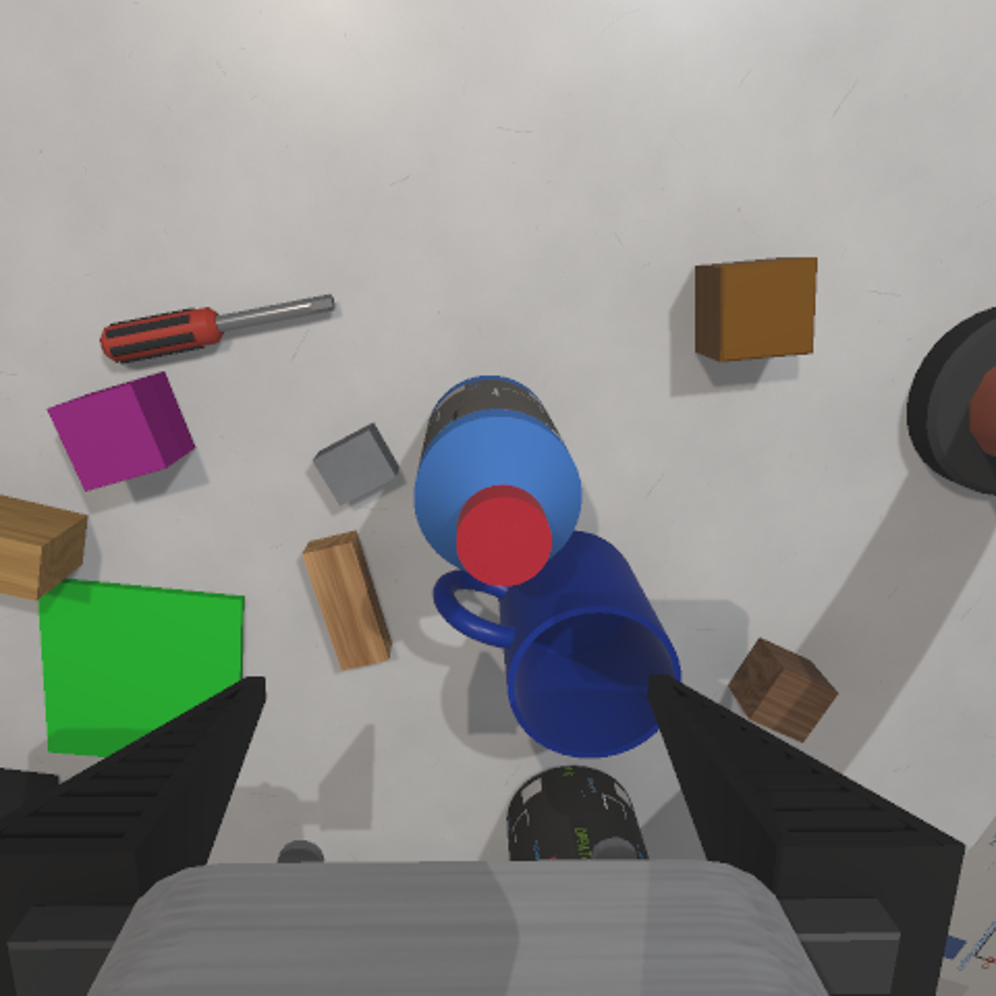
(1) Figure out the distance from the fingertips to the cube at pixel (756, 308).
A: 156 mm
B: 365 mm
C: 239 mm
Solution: C: 239 mm
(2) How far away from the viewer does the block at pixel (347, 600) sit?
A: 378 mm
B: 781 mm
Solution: A: 378 mm
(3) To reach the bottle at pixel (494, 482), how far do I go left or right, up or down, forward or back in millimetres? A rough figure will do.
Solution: 12 mm right / 15 mm up / 107 mm forward
